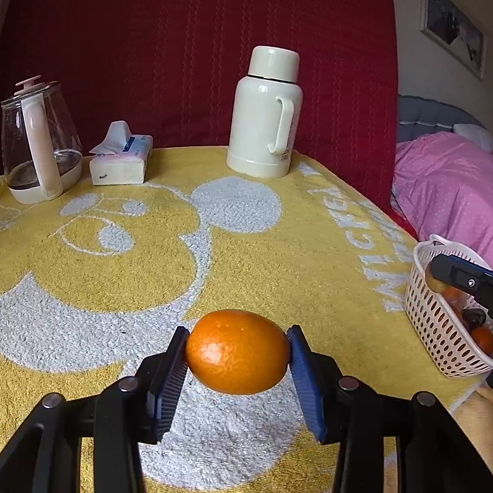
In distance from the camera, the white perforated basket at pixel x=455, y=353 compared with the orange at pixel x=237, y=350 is farther.
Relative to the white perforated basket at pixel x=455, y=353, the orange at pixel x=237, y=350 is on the left in the image.
